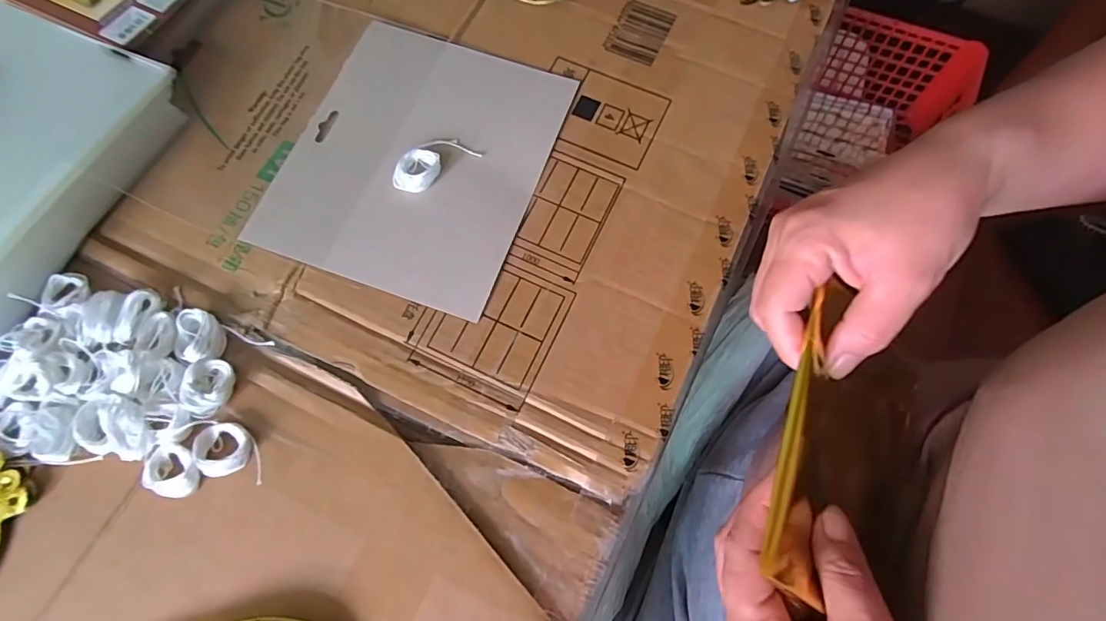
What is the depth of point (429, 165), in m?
0.34
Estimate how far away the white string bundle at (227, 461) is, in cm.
29.0
